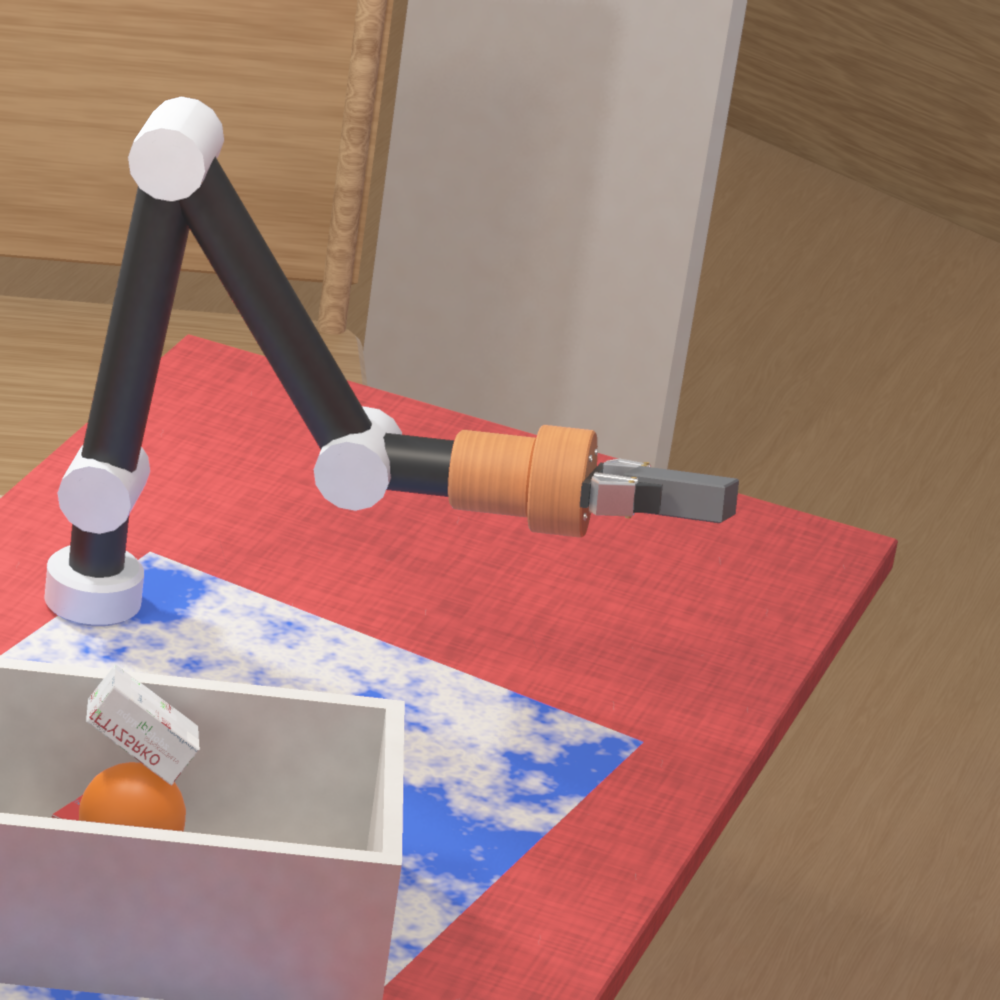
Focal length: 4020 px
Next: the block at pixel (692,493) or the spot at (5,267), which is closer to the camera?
block at pixel (692,493)
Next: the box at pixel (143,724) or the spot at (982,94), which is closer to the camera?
box at pixel (143,724)
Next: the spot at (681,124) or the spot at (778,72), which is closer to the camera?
spot at (681,124)
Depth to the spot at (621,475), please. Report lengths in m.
2.90
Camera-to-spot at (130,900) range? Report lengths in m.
2.53
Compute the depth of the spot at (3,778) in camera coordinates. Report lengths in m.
2.71
